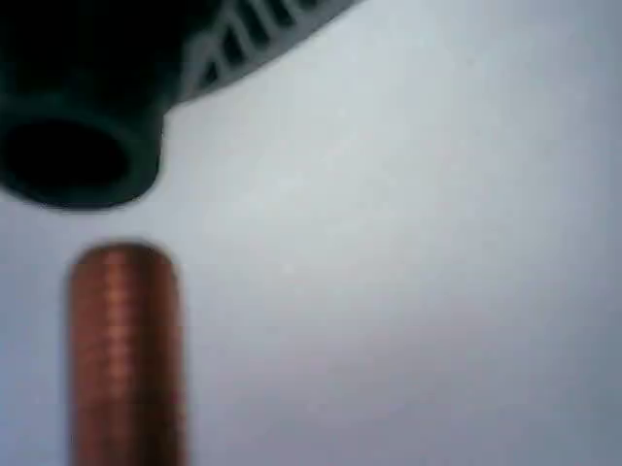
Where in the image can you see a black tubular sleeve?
(78, 154)

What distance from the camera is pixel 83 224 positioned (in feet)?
0.812

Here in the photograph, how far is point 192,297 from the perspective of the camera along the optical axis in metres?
0.224

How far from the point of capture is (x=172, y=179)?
0.863 feet

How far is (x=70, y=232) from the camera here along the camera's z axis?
245mm

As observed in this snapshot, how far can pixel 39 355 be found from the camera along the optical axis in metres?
0.210

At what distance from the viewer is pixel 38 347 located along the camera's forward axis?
212 millimetres

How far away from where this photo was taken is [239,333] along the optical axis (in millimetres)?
213

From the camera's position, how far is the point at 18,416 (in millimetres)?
196
